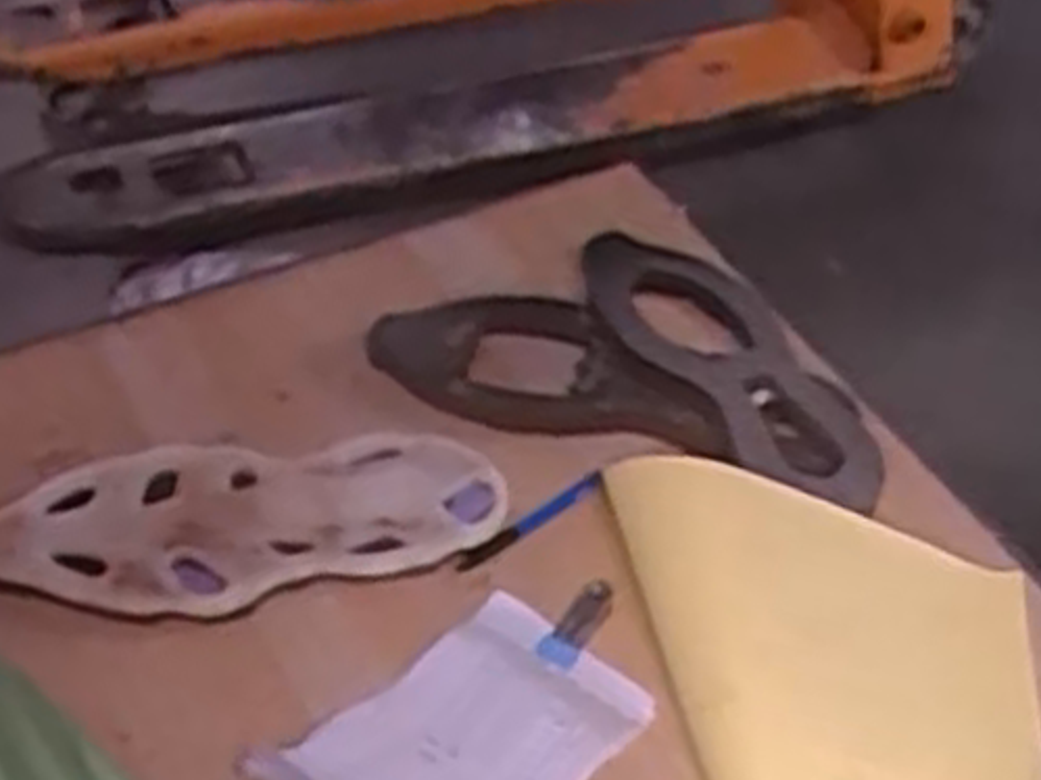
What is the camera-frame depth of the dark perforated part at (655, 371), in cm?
97.5
